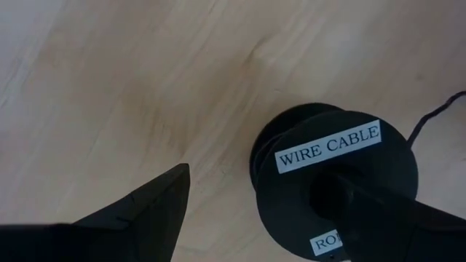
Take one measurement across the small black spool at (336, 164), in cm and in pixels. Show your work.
Physical size: about 6.3 cm
Edges: (266, 229), (384, 121)
Apparent size = sqrt((384 - 266)^2 + (229 - 121)^2) = 160 px
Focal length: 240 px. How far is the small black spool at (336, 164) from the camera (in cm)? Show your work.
Distance = focal length * physical size / apparent size = 240 * 6.3 / 160 = 9.4 cm
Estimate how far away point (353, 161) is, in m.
0.093
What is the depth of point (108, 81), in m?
0.116
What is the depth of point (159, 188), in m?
0.077
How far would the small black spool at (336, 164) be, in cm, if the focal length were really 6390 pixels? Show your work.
Distance = focal length * physical size / apparent size = 6390 * 6.3 / 160 = 251.6 cm
